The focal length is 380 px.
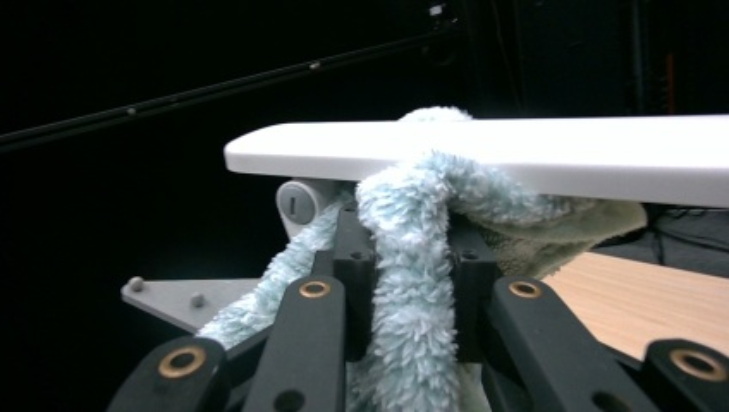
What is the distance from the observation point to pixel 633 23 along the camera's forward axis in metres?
1.83

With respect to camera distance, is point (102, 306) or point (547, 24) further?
point (547, 24)

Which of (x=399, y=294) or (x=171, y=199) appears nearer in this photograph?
(x=399, y=294)

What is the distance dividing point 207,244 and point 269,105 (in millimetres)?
482

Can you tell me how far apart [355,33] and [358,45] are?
44 mm

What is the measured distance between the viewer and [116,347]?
102.9cm

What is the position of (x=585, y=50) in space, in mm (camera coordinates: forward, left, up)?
(1505, -899, 630)

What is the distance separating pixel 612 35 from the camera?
1.46 m

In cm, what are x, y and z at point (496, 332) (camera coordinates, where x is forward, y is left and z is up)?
(7.0, -2.5, -2.4)

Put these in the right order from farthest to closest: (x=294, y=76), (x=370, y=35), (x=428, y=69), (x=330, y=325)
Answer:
1. (x=428, y=69)
2. (x=370, y=35)
3. (x=294, y=76)
4. (x=330, y=325)

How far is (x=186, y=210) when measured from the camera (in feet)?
3.61

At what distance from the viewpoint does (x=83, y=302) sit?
981 millimetres

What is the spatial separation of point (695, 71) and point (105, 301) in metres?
2.44

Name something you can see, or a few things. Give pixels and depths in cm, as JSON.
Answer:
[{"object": "fluffy light-blue cloth", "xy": [413, 258], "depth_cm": 7.7}]

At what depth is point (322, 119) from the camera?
4.356 feet

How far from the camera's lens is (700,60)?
162.7cm

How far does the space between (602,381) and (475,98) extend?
5.683ft

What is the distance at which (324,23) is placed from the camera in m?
1.30
